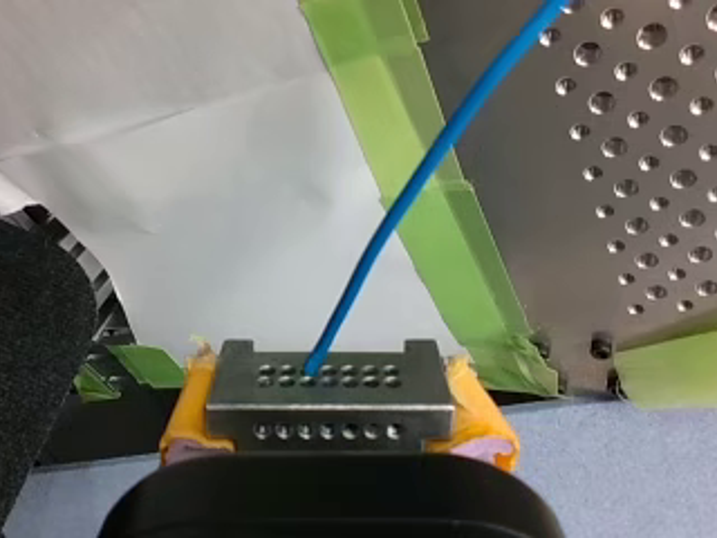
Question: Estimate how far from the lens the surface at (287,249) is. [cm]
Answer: about 36.7 cm

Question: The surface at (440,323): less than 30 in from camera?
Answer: yes

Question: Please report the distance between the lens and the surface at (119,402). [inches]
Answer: about 22.9 in

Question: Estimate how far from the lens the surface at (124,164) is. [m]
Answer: about 0.370 m

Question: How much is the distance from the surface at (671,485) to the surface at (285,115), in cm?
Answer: about 30.4 cm

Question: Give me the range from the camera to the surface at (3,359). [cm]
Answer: about 42.1 cm

